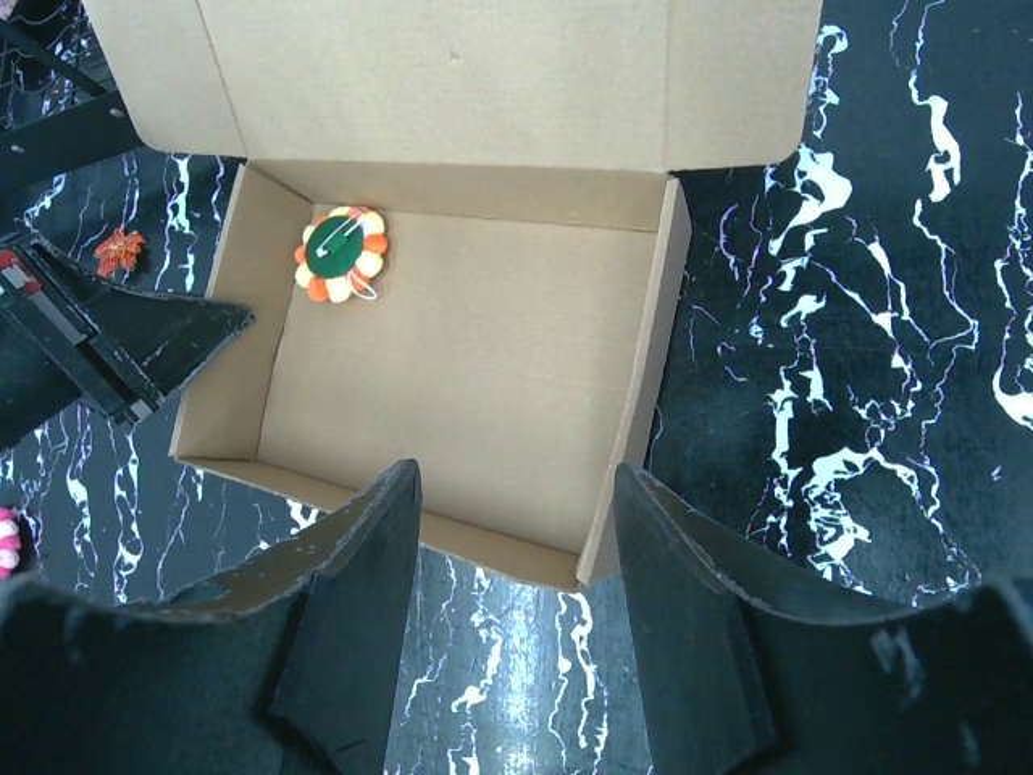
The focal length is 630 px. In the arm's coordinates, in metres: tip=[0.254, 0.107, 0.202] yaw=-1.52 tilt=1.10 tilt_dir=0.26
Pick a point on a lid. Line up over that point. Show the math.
Lid: pixel (572, 84)
Spot straight below the gripper: (664, 495)
Gap right in the picture ~ -0.012 m
Gap up in the picture ~ 0.172 m
Picture right, in the arm's axes = (cos(yaw), sin(yaw)) = (cos(-1.52), sin(-1.52)) = (0.051, -0.999)
Picture up, in the arm's axes = (-sin(yaw), cos(yaw)) = (0.999, 0.051)
Move = gap right * picture right + gap up * picture up = -0.012 * (0.051, -0.999) + 0.172 * (0.999, 0.051) = (0.171, 0.021) m
Target = tip + move = (0.254, 0.107) + (0.171, 0.021) = (0.425, 0.128) m
Distance to move = sqrt(0.171**2 + 0.021**2) = 0.172 m
Lined up to begin with (within 0.02 m)? 0.172 >= 0.02, so no
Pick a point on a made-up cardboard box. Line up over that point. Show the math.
Made-up cardboard box: pixel (514, 133)
Spot straight below the gripper: (664, 495)
Gap right in the picture ~ -0.046 m
Gap up in the picture ~ 0.166 m
Picture right, in the arm's axes = (cos(yaw), sin(yaw)) = (cos(-1.52), sin(-1.52)) = (0.051, -0.999)
Picture up, in the arm's axes = (-sin(yaw), cos(yaw)) = (0.999, 0.051)
Move = gap right * picture right + gap up * picture up = -0.046 * (0.051, -0.999) + 0.166 * (0.999, 0.051) = (0.163, 0.054) m
Target = tip + move = (0.254, 0.107) + (0.163, 0.054) = (0.417, 0.161) m
Distance to move = sqrt(0.163**2 + 0.054**2) = 0.172 m
Lined up to begin with (within 0.02 m)? 0.172 >= 0.02, so no
